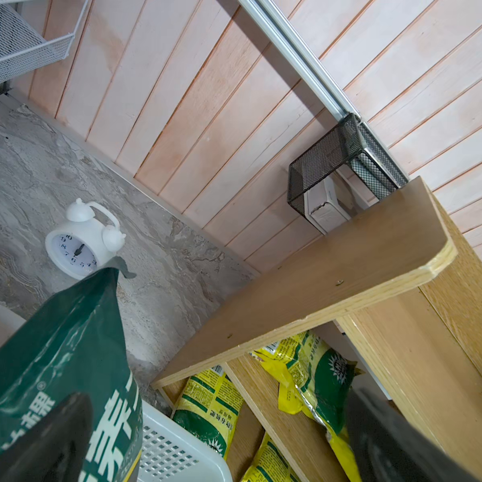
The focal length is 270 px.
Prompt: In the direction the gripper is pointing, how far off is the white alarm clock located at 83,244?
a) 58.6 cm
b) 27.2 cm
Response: b

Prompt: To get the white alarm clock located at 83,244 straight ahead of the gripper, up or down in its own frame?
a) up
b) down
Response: b

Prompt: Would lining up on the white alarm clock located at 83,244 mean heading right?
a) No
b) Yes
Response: a

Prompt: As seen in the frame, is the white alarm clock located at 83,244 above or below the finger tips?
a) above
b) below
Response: a

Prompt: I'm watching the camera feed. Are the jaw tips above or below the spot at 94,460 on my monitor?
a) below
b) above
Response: b

